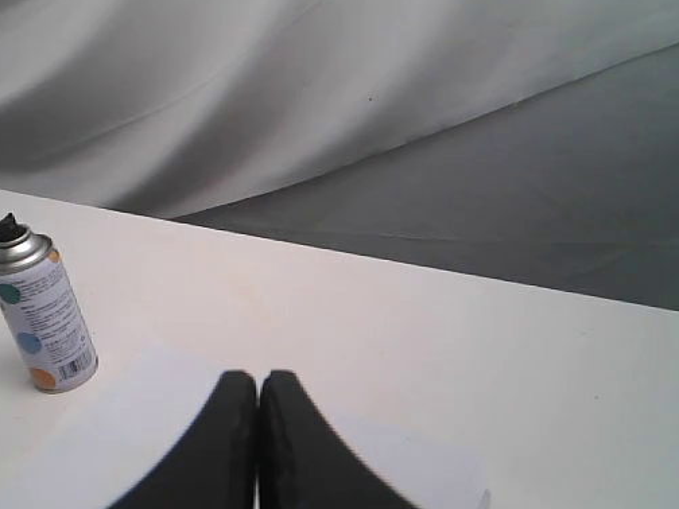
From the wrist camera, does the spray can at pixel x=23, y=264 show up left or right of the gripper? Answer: left
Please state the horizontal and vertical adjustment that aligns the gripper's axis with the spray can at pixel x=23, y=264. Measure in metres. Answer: 0.170 metres left, then 0.103 metres down
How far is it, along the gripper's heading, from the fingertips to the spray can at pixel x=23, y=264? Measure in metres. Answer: approximately 0.383 metres
